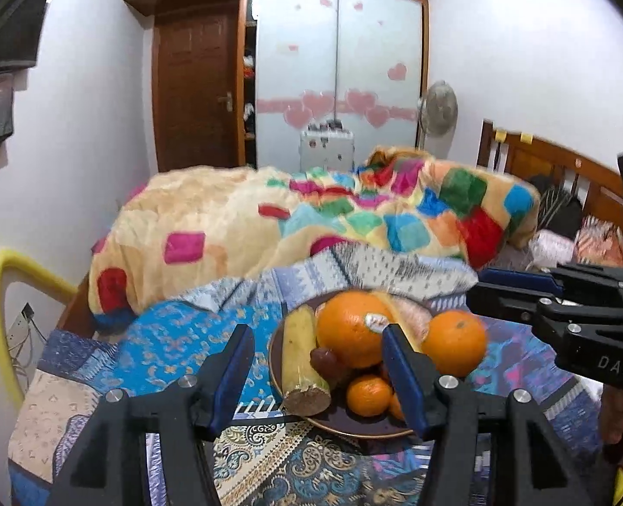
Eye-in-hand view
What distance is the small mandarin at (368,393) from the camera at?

I'd estimate 17.8 centimetres.

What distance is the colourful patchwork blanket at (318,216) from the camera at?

I'd estimate 59.2 centimetres.

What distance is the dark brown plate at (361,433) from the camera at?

I'd estimate 15.9 centimetres.

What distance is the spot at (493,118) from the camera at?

I'd estimate 124.3 centimetres.

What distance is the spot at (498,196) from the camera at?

I'd estimate 56.5 centimetres.

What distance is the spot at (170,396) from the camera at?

I'd estimate 6.5 centimetres.

